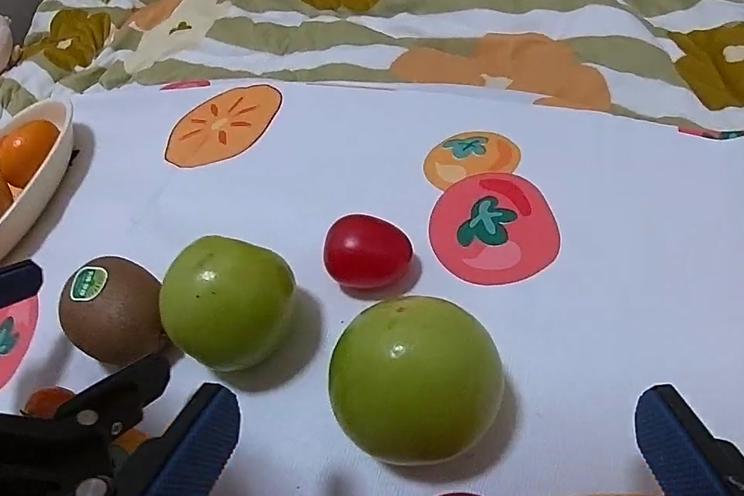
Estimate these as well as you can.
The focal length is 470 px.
the large smooth green round fruit located at (416, 373) ↔ the kiwi located at (108, 304) distance (mm)	135
the large smooth green round fruit located at (416, 373) span across (mm)	51
